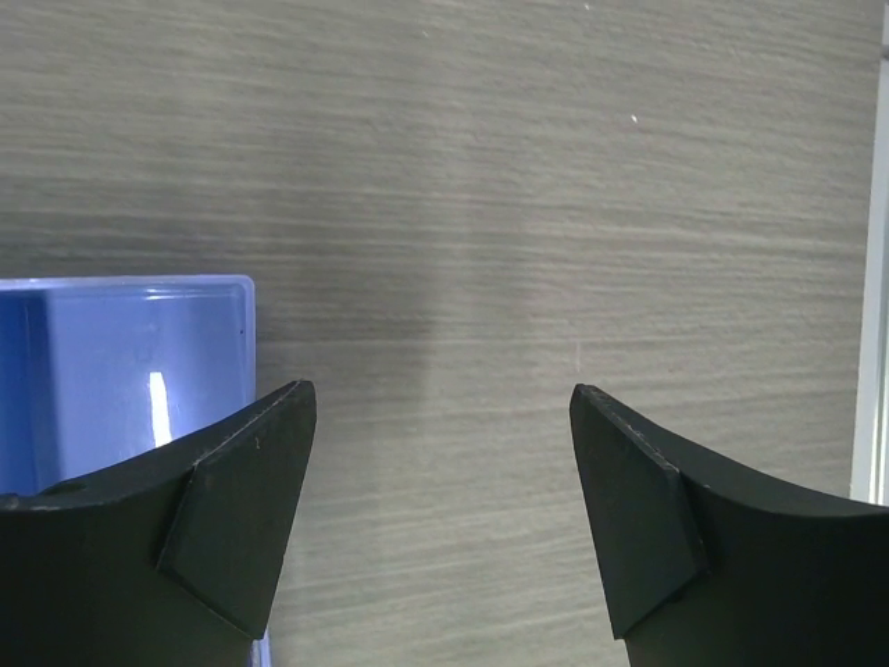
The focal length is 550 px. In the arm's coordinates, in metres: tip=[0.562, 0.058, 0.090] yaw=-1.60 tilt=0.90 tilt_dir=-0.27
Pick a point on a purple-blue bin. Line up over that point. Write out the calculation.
Purple-blue bin: at (125, 375)
Where the gripper would land: (389, 376)
Error right in the image ≈ -0.091 m
Error up in the image ≈ 0.002 m
Image right, in the arm's axes = (cos(yaw), sin(yaw)) = (cos(-1.60), sin(-1.60)) = (-0.029, -1.000)
Image up, in the arm's axes = (-sin(yaw), cos(yaw)) = (1.000, -0.029)
Move = error right × image right + error up × image up = -0.091 × (-0.029, -1.000) + 0.002 × (1.000, -0.029) = (0.005, 0.091) m
Goal = tip + move = (0.562, 0.058) + (0.005, 0.091) = (0.567, 0.149) m
Length of the move = √(0.005² + 0.091²) = 0.091 m
Lined up before moving (within 0.02 m)? 0.091 ≥ 0.02, so no
